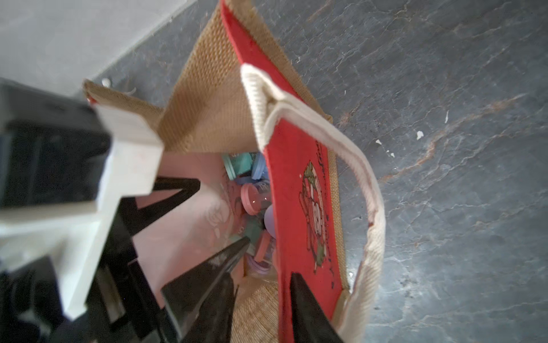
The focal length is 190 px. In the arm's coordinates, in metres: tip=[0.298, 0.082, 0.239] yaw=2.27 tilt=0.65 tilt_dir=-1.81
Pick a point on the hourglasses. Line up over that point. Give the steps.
Hourglasses: pixel (252, 199)
Where the gripper would land: (326, 213)
Offset right in the image ≈ -0.088 m
Offset up in the image ≈ 0.023 m
Image right, in the arm's axes = (cos(yaw), sin(yaw)) = (cos(2.27), sin(2.27)) = (-0.644, 0.765)
Image up, in the arm's axes = (-sin(yaw), cos(yaw)) = (-0.765, -0.644)
Move = offset right × image right + offset up × image up = -0.088 × (-0.644, 0.765) + 0.023 × (-0.765, -0.644) = (0.039, -0.082) m
Target = tip + move = (0.298, 0.082) + (0.039, -0.082) = (0.337, 0.000) m
Distance to move = √(0.039² + (-0.082)²) = 0.091 m
Lined up before the move (within 0.02 m)? 0.091 ≥ 0.02, so no
